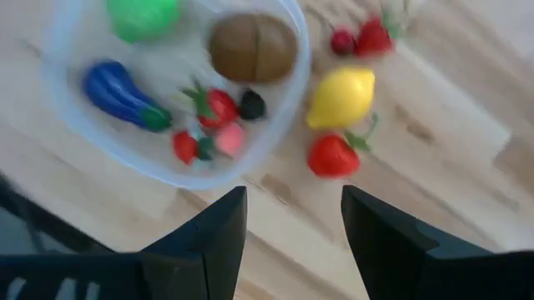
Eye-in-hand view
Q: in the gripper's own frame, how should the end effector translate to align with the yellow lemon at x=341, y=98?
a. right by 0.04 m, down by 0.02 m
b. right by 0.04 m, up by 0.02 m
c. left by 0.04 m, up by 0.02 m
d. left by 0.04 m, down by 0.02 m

b

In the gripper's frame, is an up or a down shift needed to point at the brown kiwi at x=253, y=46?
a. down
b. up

b

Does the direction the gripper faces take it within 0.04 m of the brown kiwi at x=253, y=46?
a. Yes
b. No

b

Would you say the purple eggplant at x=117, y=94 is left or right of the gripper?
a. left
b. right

a

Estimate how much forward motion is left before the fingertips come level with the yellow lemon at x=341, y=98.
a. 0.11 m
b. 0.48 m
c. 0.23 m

a

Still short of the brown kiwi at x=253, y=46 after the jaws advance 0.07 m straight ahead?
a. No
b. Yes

b

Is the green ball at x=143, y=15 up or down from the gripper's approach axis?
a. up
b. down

a

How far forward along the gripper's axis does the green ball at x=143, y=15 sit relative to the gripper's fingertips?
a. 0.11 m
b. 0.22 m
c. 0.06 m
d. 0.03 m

a

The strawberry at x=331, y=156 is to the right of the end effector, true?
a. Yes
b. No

a

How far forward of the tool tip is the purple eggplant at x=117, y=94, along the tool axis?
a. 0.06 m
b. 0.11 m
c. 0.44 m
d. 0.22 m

b

